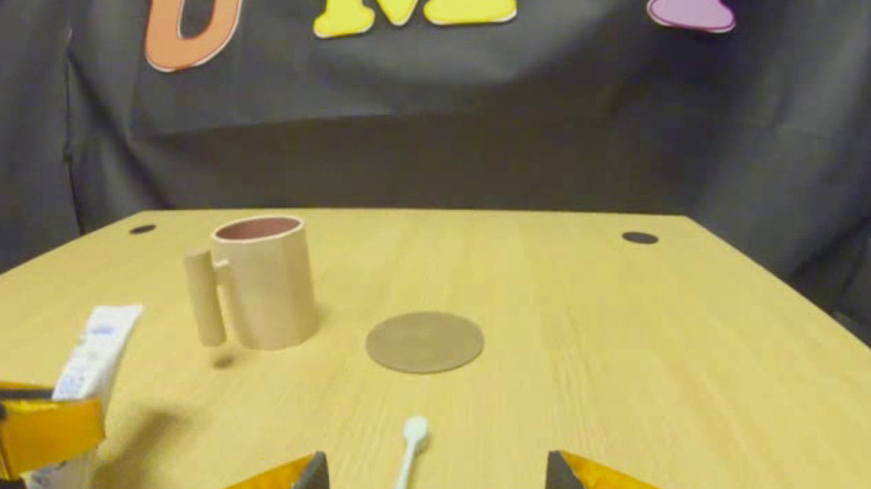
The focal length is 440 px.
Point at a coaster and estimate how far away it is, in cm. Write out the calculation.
Pixel: (425, 341)
Edges: (367, 342), (483, 342)
Apparent size = 483 - 367 = 116 px
Actual size: about 8.8 cm
Depth = focal length * actual size / apparent size = 440 * 8.8 / 116 = 33.4 cm
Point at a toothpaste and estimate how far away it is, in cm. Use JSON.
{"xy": [87, 376], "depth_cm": 16.2}
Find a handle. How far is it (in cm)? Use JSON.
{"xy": [203, 268], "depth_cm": 25.8}
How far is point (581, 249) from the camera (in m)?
0.510
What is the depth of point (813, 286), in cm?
60.5
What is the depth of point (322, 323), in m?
0.359
